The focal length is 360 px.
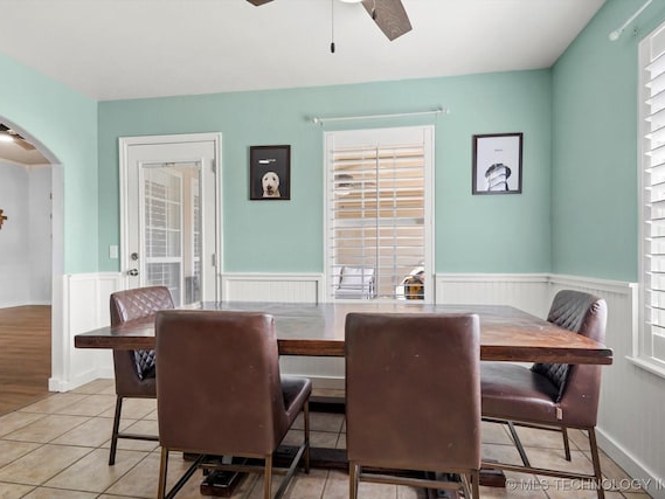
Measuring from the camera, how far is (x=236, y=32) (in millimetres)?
2363

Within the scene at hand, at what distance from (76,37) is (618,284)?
3.66m

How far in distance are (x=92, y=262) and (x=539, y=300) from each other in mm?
3917

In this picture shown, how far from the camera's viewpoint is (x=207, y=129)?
10.8 feet

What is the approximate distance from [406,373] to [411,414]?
14cm

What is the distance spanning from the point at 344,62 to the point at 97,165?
8.22 feet

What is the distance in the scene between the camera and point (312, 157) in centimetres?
310

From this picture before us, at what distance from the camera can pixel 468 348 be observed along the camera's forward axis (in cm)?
114

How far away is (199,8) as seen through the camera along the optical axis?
213 cm

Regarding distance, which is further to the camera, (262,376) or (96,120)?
(96,120)

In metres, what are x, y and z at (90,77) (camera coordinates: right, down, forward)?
(-1.98, -1.41, 3.01)

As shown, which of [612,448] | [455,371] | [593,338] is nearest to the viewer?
[455,371]

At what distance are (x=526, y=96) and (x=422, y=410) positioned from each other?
269cm

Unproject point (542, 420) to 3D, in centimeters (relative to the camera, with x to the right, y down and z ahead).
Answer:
(88, 72, 148)

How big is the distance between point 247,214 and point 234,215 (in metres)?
0.12

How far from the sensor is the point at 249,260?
3.23m

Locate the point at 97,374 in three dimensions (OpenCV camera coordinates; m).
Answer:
(-2.15, 1.15, 3.37)

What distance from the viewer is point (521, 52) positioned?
2536 mm

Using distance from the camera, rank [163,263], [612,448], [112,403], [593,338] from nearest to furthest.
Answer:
[593,338] → [612,448] → [112,403] → [163,263]

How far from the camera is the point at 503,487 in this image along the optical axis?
1.70 meters

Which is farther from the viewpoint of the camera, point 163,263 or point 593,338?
point 163,263

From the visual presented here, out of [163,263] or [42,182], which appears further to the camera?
[42,182]

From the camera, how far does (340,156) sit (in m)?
3.06
